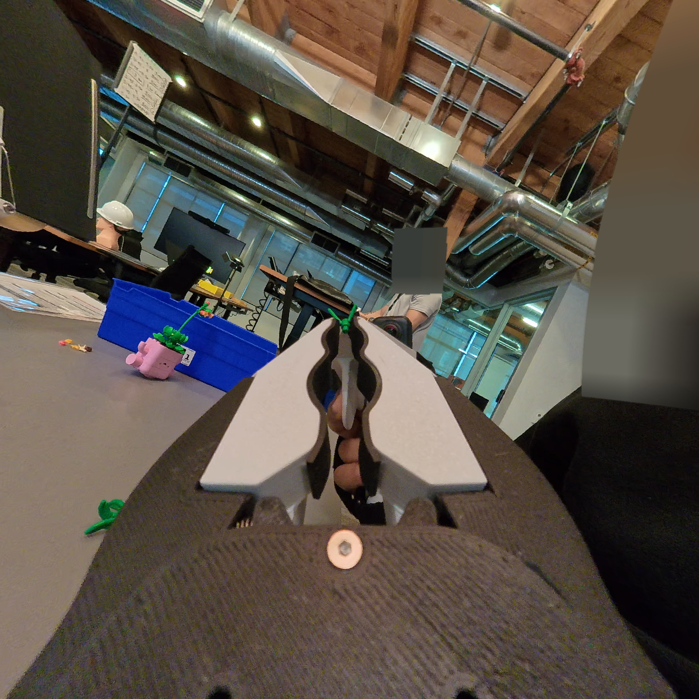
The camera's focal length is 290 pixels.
Looking at this photo, what's the depth of the point at (561, 438)?
Answer:
Maybe 0.30 m.
Looking at this photo, what's the depth of the point at (11, 191)?
Answer:
Maybe 0.34 m.
Looking at this photo, what's the depth of the point at (577, 171)?
Answer:
Maybe 2.59 m.
Looking at this photo, what's the depth of the point at (197, 275)?
Answer:
Maybe 2.39 m.
Looking at this photo, what's the depth of the point at (625, 79)?
Answer:
Maybe 2.09 m.
Looking at this photo, what's the depth of the point at (61, 321)?
Answer:
Maybe 0.49 m.
